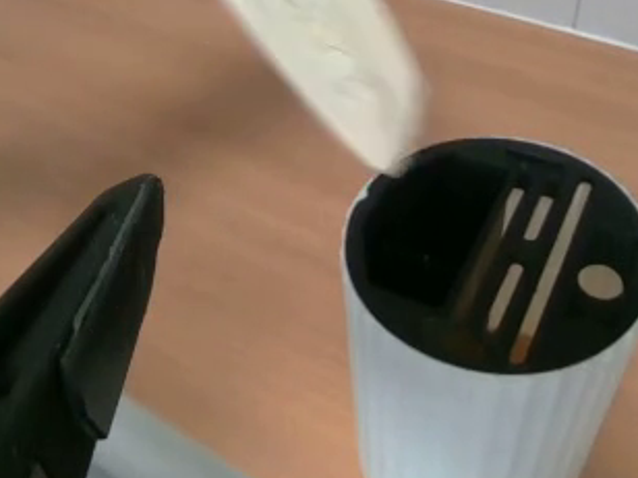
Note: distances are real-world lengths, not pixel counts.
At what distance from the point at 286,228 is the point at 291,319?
10.3 cm

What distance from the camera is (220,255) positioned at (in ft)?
1.993

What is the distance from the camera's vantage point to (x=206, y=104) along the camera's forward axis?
2.539ft

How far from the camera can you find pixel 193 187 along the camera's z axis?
0.677m

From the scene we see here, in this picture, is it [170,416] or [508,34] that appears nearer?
[170,416]

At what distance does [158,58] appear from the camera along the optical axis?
2.787 ft

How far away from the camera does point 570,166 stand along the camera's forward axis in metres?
0.329

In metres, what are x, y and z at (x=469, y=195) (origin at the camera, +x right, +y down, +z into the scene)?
(0.079, -0.023, 0.349)

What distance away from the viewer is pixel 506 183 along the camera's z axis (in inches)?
13.45

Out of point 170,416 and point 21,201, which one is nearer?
point 170,416

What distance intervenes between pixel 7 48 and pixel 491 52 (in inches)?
24.21

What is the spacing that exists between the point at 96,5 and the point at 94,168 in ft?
1.054

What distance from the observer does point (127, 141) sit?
2.426ft

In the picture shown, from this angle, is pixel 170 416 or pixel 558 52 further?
pixel 558 52

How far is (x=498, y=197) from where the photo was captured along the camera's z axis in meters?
0.341

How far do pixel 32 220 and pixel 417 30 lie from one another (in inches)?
18.69

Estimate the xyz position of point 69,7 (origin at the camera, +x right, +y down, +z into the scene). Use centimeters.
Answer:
(-33.2, -31.0, 91.7)

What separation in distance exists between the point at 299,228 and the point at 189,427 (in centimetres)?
20.4

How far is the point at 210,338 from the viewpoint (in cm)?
54.6

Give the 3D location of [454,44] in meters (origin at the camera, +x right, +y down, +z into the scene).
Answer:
(0.158, -0.227, 0.772)

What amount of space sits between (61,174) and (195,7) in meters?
0.325
